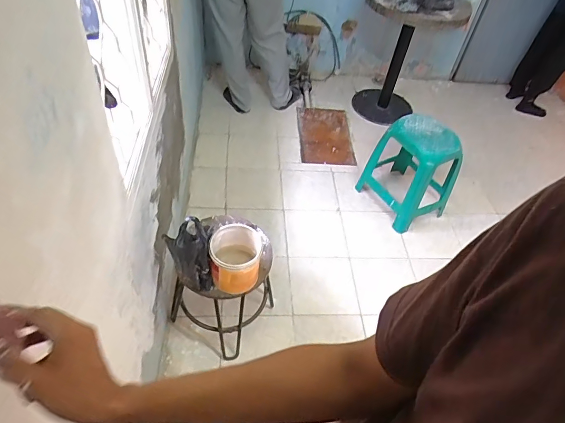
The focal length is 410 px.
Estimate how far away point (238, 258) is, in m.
1.178
